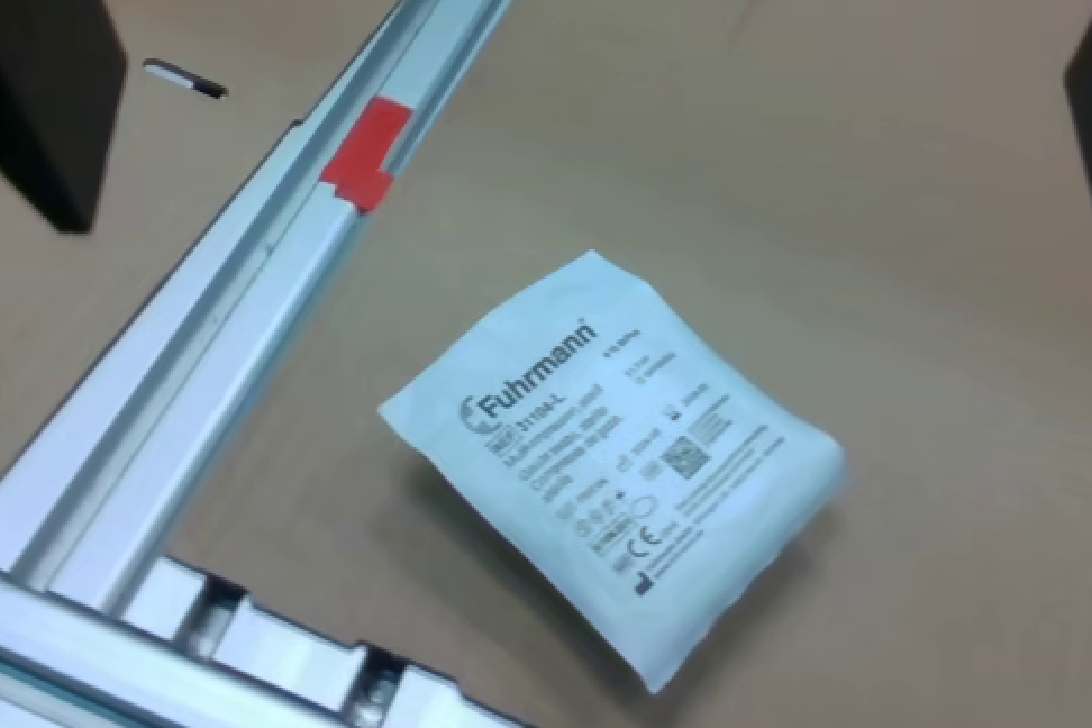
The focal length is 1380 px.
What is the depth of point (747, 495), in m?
0.310
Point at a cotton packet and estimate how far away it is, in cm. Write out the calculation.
Location: (614, 452)
Opposite edges: (493, 310), (755, 579)
Size in pixels = sqrt((755 - 493)^2 + (579 - 310)^2) = 376 px
True size ≈ 8.6 cm
Distance = focal length * true size / size in pixels = 1380 * 8.6 / 376 = 31.6 cm
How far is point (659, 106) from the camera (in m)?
0.428
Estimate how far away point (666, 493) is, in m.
0.309
